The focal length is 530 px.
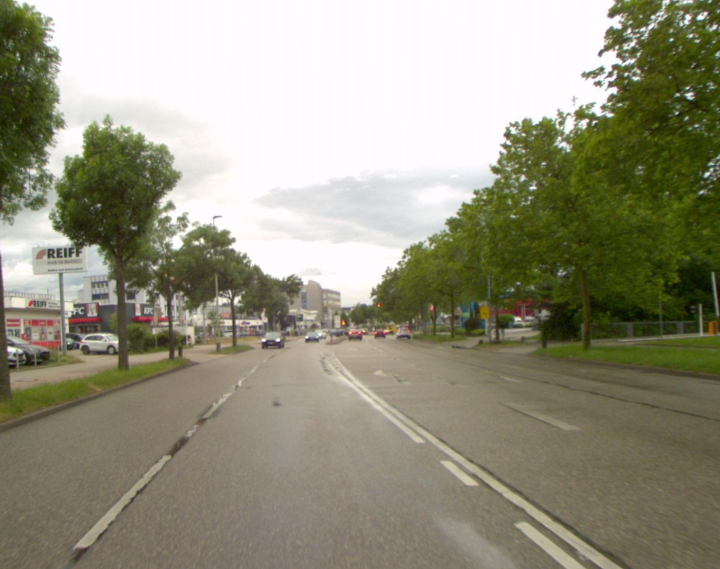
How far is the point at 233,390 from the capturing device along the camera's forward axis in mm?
14436

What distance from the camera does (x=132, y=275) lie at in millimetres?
22120

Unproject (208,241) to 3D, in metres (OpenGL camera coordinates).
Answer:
(-6.94, 1.93, -23.38)

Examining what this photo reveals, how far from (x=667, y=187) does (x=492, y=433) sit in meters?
9.12

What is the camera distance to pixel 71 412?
425 inches

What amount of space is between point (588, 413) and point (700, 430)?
1.88 meters

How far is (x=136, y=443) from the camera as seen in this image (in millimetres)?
7669

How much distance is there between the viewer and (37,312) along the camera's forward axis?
142 feet

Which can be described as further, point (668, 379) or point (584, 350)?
point (584, 350)

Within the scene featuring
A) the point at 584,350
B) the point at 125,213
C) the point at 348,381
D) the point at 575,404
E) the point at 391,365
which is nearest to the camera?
the point at 575,404

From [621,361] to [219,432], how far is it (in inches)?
670

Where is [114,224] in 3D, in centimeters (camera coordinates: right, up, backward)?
(-805, 194, -1660)

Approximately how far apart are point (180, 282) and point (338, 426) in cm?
2039

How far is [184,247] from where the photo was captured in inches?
936

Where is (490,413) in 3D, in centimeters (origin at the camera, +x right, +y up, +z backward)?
(238, -247, -1038)

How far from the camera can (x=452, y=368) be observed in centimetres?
2069

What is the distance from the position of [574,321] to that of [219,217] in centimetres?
2686

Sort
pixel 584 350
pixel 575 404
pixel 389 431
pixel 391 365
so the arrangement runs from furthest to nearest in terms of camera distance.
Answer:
pixel 584 350
pixel 391 365
pixel 575 404
pixel 389 431

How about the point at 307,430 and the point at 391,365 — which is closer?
the point at 307,430

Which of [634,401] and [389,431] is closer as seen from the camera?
[389,431]

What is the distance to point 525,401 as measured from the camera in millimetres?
12139

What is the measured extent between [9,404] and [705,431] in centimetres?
1192

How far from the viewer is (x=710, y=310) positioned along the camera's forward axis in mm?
38922
